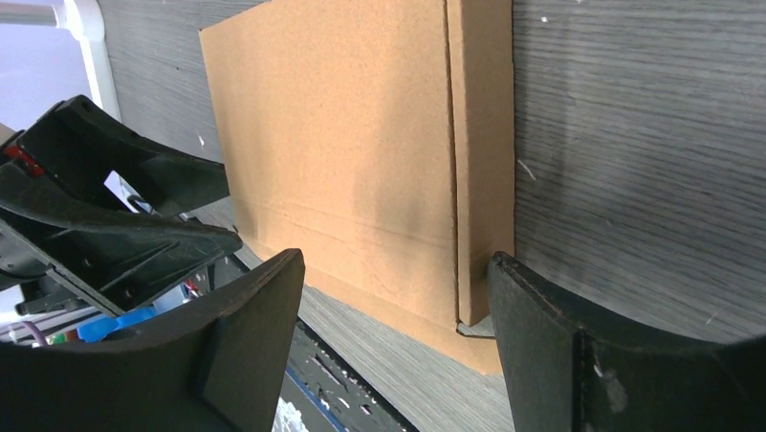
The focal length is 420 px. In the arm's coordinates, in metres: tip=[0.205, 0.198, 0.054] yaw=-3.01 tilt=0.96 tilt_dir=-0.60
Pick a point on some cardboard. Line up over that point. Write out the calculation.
Cardboard: at (359, 70)
Spot straight below the gripper: (417, 247)
Gap right in the image: about -0.030 m
Gap up in the image: about 0.064 m
Image right, in the arm's axes = (cos(yaw), sin(yaw)) = (cos(-3.01), sin(-3.01)) = (-0.991, -0.131)
Image up, in the arm's axes = (-sin(yaw), cos(yaw)) = (0.131, -0.991)
Move = gap right * image right + gap up * image up = -0.030 * (-0.991, -0.131) + 0.064 * (0.131, -0.991) = (0.038, -0.059) m
Target = tip + move = (0.205, 0.198) + (0.038, -0.059) = (0.243, 0.139) m
Distance to move = sqrt(0.038^2 + (-0.059)^2) = 0.070 m
Already lined up (within 0.02 m)? 0.070 >= 0.02, so no
